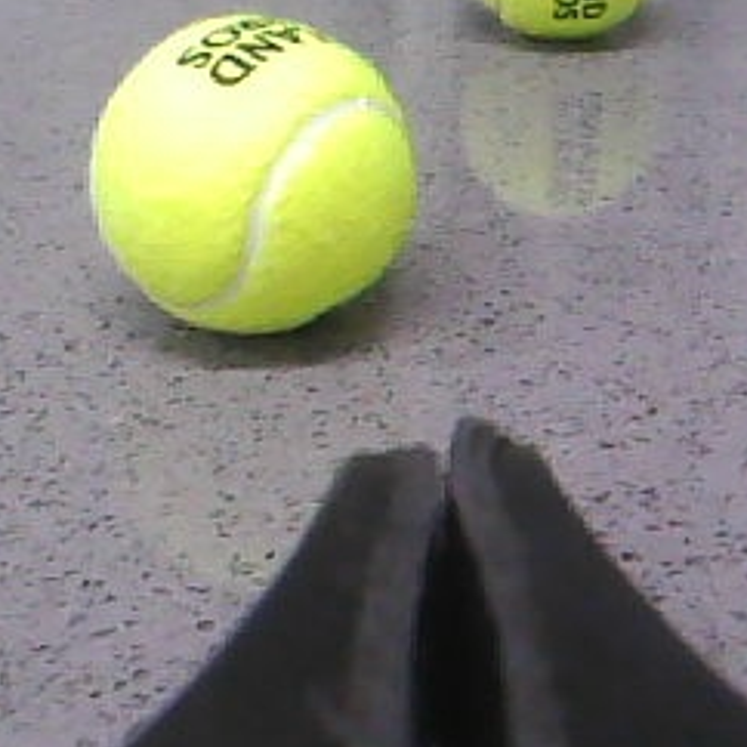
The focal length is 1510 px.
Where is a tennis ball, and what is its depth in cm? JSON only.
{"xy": [257, 174], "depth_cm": 29.8}
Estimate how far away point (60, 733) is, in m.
0.223
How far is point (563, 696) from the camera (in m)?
0.079
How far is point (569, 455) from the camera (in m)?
0.288
